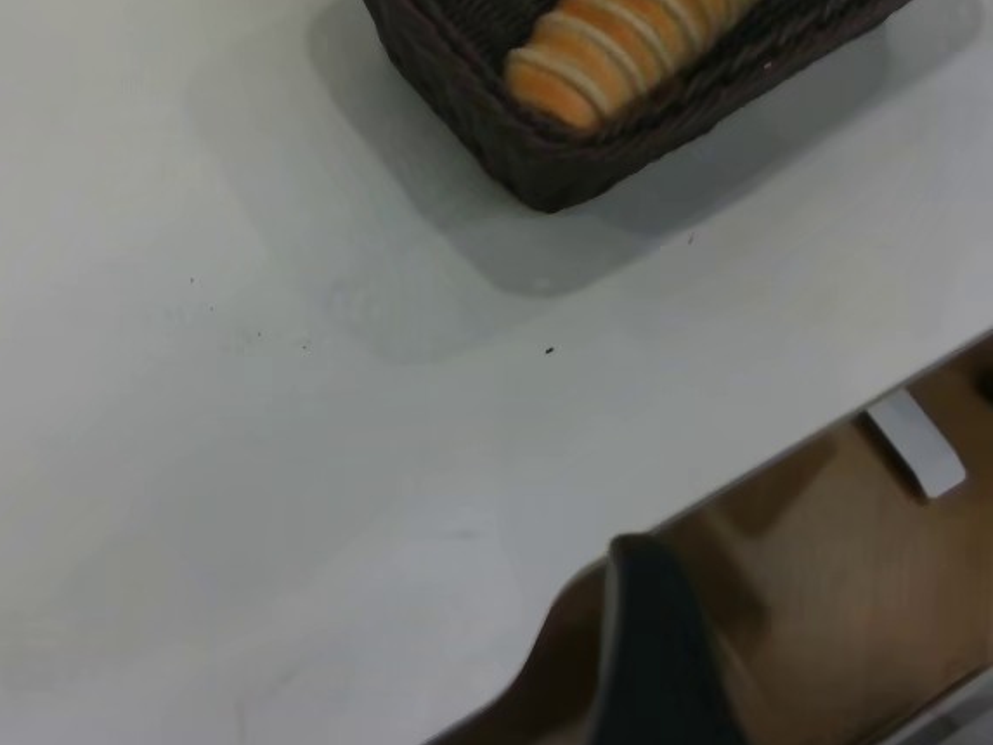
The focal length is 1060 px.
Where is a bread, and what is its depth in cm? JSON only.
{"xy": [636, 28], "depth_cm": 45.5}
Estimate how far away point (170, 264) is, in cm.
47.9
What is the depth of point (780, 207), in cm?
49.5
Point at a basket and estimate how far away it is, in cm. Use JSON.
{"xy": [473, 63], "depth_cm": 40.0}
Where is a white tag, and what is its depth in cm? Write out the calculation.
Location: (917, 444)
Opposite edges: (899, 456), (937, 428)
Size in the image = √((937 - 899)² + (456 - 428)²) = 47 px
True size ≈ 6.8 cm
Depth = focal length · true size / size in the image = 1060 · 6.8 / 47 = 153.4 cm
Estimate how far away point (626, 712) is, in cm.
8.9
